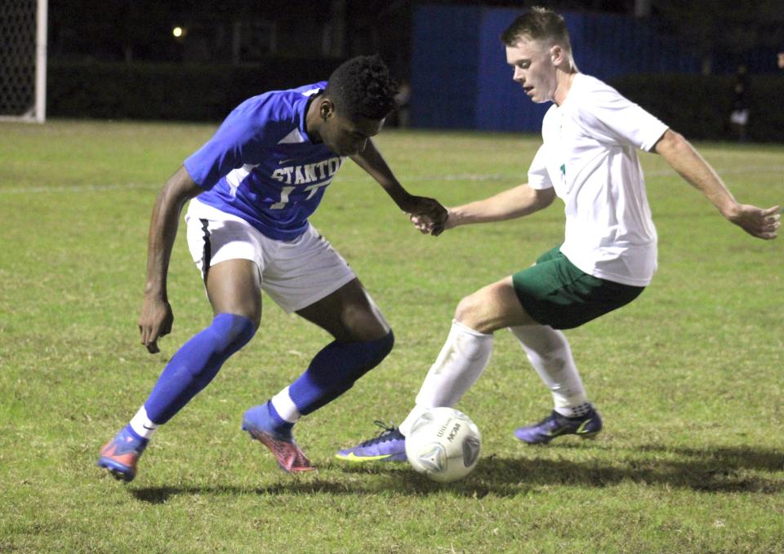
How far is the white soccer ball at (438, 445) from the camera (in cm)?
806.0
